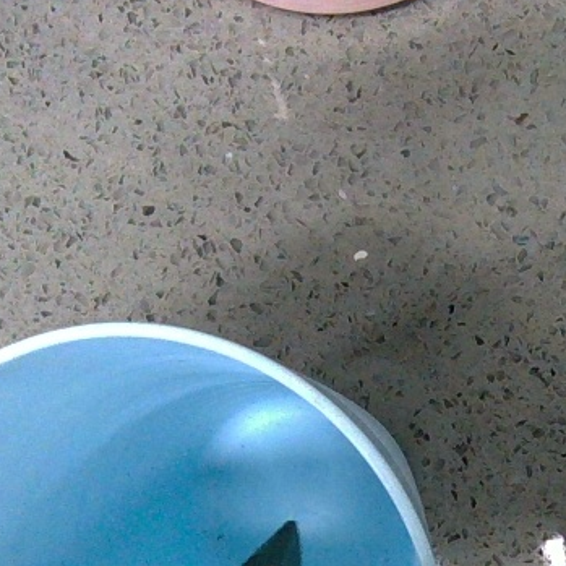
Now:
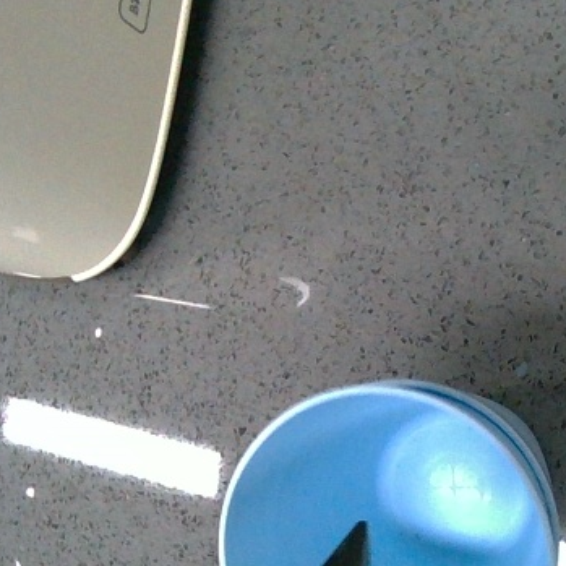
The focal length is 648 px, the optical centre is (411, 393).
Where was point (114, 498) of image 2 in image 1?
out of view
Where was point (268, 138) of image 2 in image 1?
out of view
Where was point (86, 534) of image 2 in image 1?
out of view
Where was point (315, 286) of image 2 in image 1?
out of view
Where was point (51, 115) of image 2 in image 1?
out of view
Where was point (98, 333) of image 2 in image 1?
out of view
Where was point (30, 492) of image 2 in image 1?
out of view
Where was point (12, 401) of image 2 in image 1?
out of view
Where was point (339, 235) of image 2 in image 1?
out of view
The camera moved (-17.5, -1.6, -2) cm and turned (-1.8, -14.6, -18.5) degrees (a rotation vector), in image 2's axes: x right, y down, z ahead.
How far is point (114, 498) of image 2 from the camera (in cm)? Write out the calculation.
In image 1: out of view, so can't triangulate
Depth by eye ≈ 29.4 cm
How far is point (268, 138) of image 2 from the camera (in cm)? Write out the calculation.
In image 1: out of view, so can't triangulate
Depth by eye ≈ 27.0 cm
